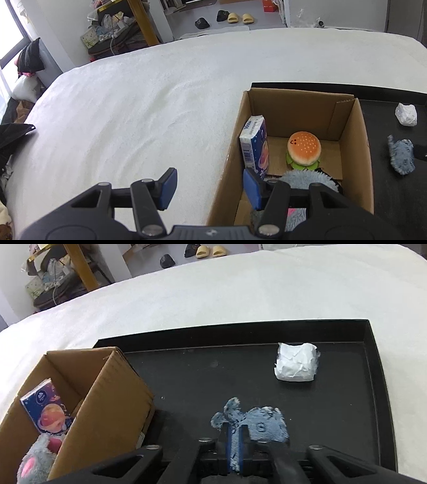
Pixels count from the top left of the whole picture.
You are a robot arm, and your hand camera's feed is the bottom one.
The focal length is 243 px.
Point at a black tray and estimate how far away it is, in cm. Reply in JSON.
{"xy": [379, 390], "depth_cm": 20.7}
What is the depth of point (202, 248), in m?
1.89
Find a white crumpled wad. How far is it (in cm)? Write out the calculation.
Position in the image: (296, 366)
Edges: (275, 362), (318, 362)
Size in pixels = 318 − 275 = 43 px
Actual size ≈ 4.6 cm
Depth = focal length × actual size ÷ size in pixels = 243 × 4.6 ÷ 43 = 26.0 cm
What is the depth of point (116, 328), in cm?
47.6
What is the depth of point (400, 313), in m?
0.30
